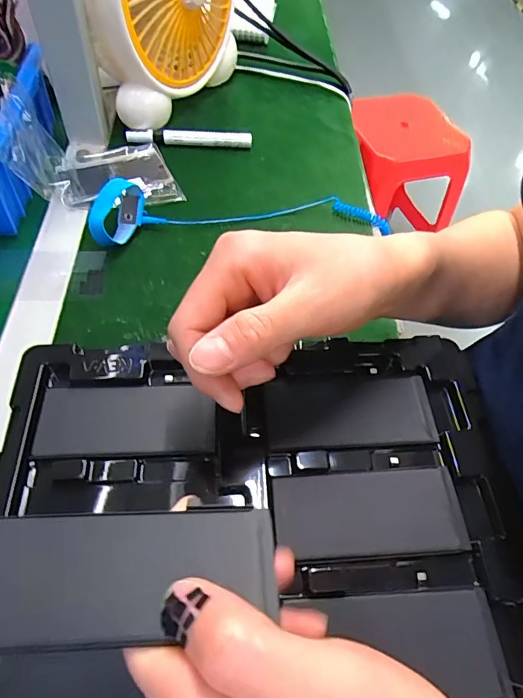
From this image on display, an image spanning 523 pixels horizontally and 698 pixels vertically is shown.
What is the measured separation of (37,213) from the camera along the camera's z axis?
16.89 inches

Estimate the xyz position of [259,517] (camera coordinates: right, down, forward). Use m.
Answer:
(-0.001, 0.063, 0.167)

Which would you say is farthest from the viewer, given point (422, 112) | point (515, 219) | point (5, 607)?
point (422, 112)

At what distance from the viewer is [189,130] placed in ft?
1.68

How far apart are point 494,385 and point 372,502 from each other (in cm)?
9.4

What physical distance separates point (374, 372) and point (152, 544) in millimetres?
180

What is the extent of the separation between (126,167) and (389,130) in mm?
856

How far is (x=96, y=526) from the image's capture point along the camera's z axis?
160 millimetres

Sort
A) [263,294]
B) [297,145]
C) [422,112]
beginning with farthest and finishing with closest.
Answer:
[422,112], [297,145], [263,294]

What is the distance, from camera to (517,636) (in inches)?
8.27

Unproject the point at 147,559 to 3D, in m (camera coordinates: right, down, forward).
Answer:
(-0.039, 0.072, 0.154)

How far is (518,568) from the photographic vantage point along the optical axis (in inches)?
8.71

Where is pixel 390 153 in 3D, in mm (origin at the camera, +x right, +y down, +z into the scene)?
(311, -471, 1089)

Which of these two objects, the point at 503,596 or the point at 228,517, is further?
the point at 503,596

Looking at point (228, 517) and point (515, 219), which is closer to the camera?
point (228, 517)

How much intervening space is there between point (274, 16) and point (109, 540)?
0.90 m

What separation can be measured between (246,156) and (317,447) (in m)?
0.39

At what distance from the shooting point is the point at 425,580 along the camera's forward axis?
22.3 centimetres

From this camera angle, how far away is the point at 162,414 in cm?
26.2

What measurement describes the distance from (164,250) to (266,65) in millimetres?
358

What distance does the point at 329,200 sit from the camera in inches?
18.88

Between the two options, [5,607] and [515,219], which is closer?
[5,607]

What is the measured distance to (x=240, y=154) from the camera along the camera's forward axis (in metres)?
0.52
